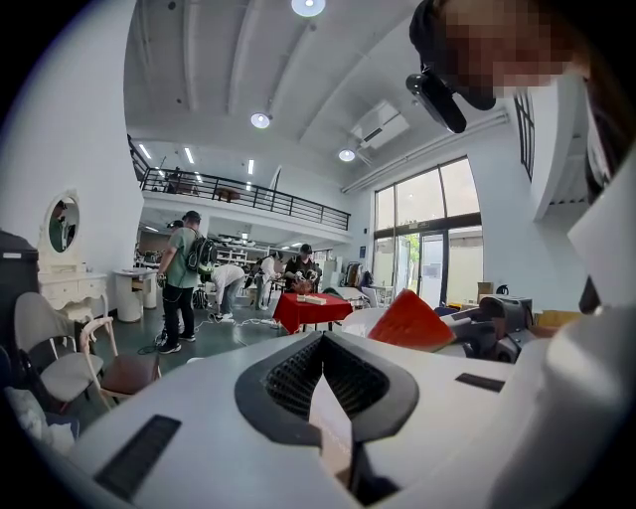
**Question:** I want to know how far pixel (419, 139) is from the camera. Tell me briefly.
**Answer:** Depth: 2.8 metres.

**Question:** I want to know how far pixel (251, 160) is from the camera. Tell me briefly.
**Answer:** Depth: 4.1 metres.

**Question:** I want to know how far pixel (208, 317) is from the camera. Tell me briefly.
**Answer:** Depth: 2.1 metres.

**Question:** I want to know how far pixel (198, 344) is from the camera. Tell me briefly.
**Answer:** Depth: 1.3 metres.

**Question:** I want to know how far pixel (245, 299) is from the camera. Tell me briefly.
**Answer:** Depth: 3.5 metres.

**Question:** I want to know how far pixel (328, 220) is from the camera. Tell me briefly.
**Answer:** Depth: 4.8 metres.

**Question:** what depth is pixel (262, 183) at
Tell me briefly.
**Answer:** It's about 5.2 metres away.

**Question:** Length of the straight line joining pixel (208, 317) and pixel (245, 299)? Tell me briefly.
**Answer:** Straight line: 1.4 metres.

